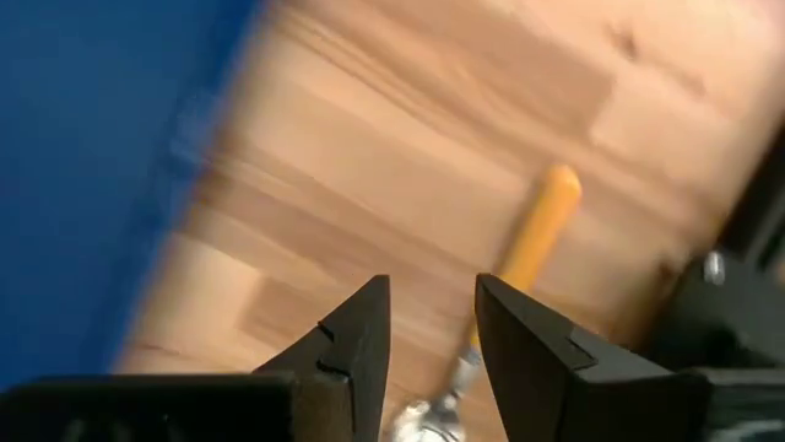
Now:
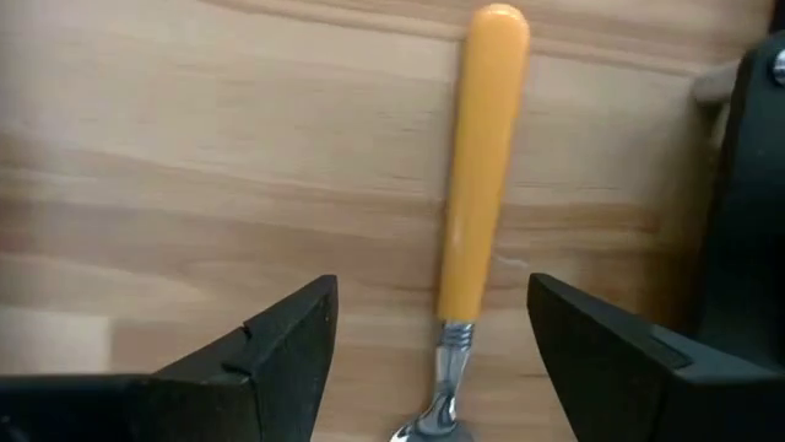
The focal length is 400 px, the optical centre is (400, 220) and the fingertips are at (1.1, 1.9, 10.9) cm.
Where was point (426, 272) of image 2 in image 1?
[464, 309]
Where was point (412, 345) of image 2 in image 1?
[442, 353]
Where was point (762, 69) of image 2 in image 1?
[696, 265]
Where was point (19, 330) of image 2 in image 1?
[200, 258]
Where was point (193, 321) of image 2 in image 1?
[315, 292]
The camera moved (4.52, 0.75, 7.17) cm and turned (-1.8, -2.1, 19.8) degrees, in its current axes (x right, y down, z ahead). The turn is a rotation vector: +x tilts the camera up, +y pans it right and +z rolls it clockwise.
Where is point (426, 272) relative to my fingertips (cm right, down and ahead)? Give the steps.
Same point in image 1: (464, 309)
Lens distortion: small
Without the rotation = (464, 309) rotated by (1.8, 2.1, -19.8) degrees = (503, 267)
Disparity in x = 503 - 426 = 77 px
Pixels from centre = 503 - 400 = 103 px
Depth = (focal length * move right - pixels from centre * move ahead) / disparity = (400 * 4.52 - 103 * 7.17) / 77 = (1808 - 738.51) / 77 = 1069.49 / 77 = 13.9 cm
Right of the camera = (x - centre x) * depth / focal length = (426 - 400) * 13.9 / 400 = 0.9 cm
Down from the camera = (y - centre y) * depth / focal length = (272 - 220) * 13.9 / 400 = 1.8 cm
Offset = (right, down, depth) - fingertips = (0.9, 1.8, 13.9) - (1.1, 1.9, 10.9) = (-0.2, -0.1, 3.0) cm
Between the fingers? no
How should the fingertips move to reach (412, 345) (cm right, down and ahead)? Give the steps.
Same point in image 1: (442, 353)
Lens distortion: small
Without the rotation = (442, 353) rotated by (1.8, 2.1, -19.8) degrees = (497, 316)
Disparity in x = 497 - 412 = 85 px
Pixels from centre = 497 - 400 = 97 px
Depth = (focal length * move right - pixels from centre * move ahead) / disparity = (400 * 4.52 - 97 * 7.17) / 85 = (1808 - 695.49) / 85 = 1112.51 / 85 = 13.1 cm
Right of the camera = (x - centre x) * depth / focal length = (412 - 400) * 13.1 / 400 = 0.4 cm
Down from the camera = (y - centre y) * depth / focal length = (345 - 220) * 13.1 / 400 = 4.1 cm
Offset = (right, down, depth) - fingertips = (0.4, 4.1, 13.1) - (1.1, 1.9, 10.9) = (-0.7, 2.2, 2.2) cm
Between the fingers? no
